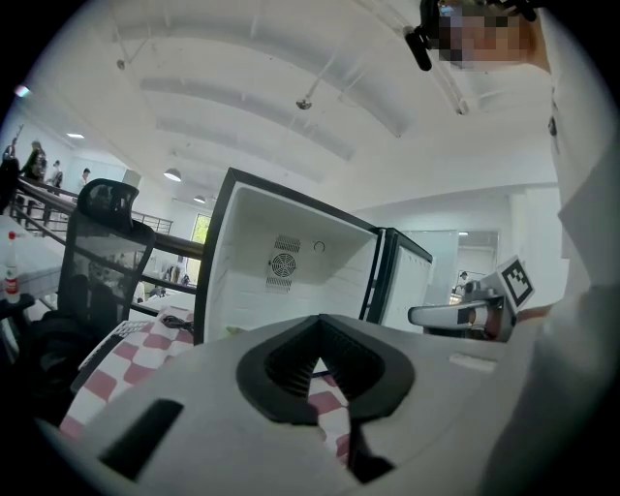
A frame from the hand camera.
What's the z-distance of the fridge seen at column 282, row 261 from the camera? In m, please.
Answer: About 0.500 metres
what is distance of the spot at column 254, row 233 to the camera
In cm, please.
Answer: About 45.3 centimetres
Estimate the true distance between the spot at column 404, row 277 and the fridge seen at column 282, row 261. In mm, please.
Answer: About 404 millimetres
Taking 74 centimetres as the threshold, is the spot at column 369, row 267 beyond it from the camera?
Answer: No
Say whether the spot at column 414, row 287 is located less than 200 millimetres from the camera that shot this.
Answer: No
